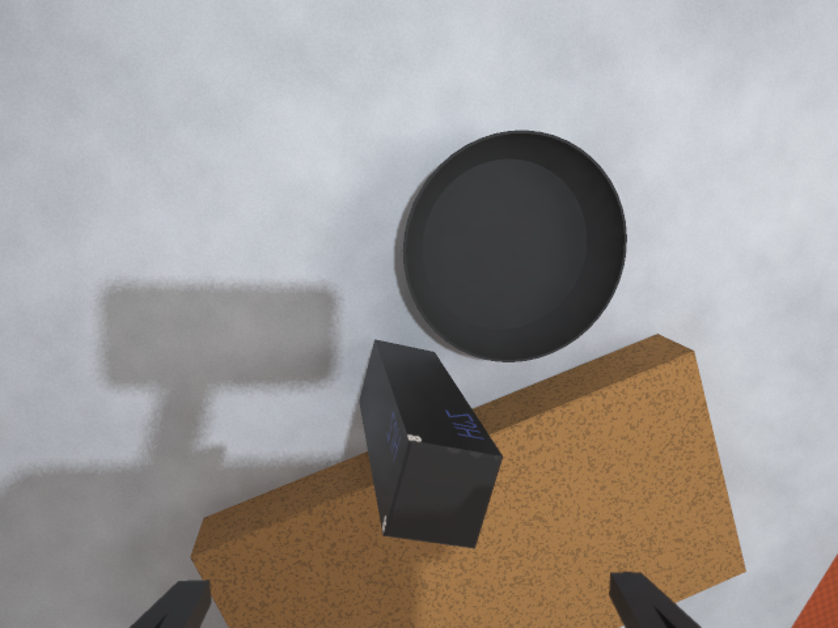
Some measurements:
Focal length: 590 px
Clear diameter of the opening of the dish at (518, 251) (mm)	91
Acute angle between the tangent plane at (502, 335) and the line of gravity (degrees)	46
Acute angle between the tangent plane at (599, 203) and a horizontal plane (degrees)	55
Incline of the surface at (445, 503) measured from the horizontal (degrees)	0
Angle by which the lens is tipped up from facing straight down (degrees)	16
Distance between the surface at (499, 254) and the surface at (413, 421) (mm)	106
